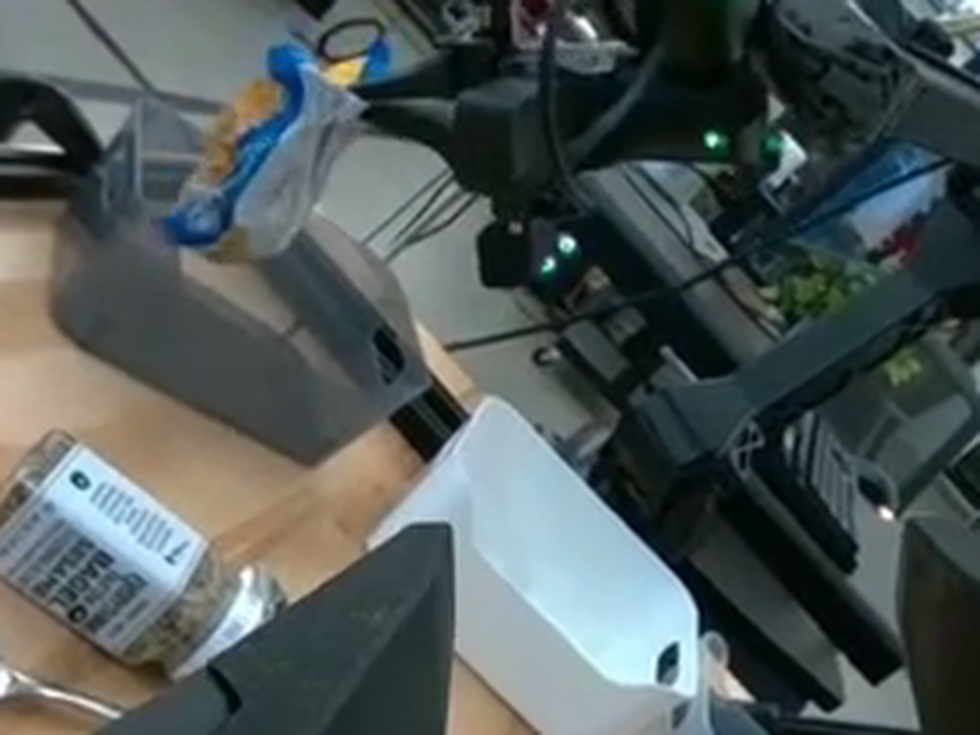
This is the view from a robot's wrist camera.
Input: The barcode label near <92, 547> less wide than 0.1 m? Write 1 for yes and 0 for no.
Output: 1
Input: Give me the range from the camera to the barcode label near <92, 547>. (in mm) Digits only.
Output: 414
